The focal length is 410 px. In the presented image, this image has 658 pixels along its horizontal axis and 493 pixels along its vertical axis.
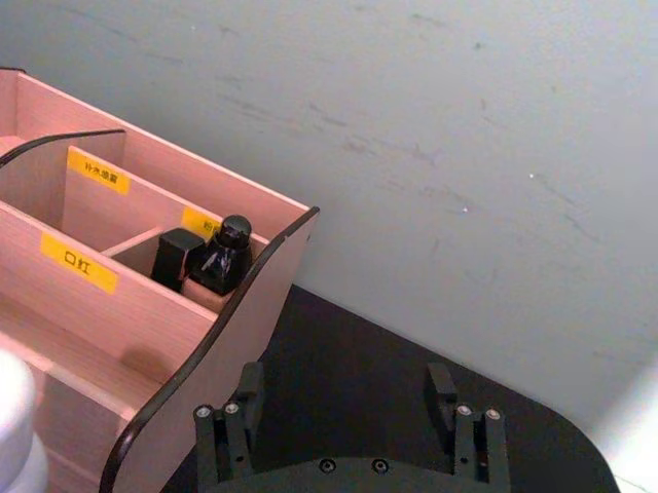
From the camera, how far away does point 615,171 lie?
0.338 metres

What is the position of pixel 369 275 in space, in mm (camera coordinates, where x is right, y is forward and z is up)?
(46, 435, -31)

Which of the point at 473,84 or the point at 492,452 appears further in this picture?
the point at 473,84

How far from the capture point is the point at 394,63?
0.356 metres

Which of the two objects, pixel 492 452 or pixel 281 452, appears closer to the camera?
pixel 492 452

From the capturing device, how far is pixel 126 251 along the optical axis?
0.783ft

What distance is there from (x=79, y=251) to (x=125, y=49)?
30.9cm

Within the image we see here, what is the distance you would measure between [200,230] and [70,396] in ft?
0.401

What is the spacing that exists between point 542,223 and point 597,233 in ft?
0.154

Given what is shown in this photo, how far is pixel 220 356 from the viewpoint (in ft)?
0.701

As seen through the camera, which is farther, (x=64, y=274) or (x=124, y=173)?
(x=124, y=173)

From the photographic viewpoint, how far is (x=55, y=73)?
458 mm

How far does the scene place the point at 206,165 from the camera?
0.991ft

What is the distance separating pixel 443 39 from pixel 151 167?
0.863 ft

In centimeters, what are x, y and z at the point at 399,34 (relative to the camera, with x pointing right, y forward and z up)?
(6.3, 34.7, 18.4)

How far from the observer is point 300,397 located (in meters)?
0.319

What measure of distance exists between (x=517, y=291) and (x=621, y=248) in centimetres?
9.5

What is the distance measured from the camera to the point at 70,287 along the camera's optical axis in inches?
8.83

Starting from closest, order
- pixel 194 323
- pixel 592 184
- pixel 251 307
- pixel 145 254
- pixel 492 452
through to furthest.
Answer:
pixel 492 452, pixel 194 323, pixel 251 307, pixel 145 254, pixel 592 184

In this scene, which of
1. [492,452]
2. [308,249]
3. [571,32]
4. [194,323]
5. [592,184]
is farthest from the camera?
[308,249]

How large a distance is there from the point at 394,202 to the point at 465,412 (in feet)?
0.936

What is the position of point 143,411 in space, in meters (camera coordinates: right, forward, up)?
(-0.071, 0.156, -0.064)

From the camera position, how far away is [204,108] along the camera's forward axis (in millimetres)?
423
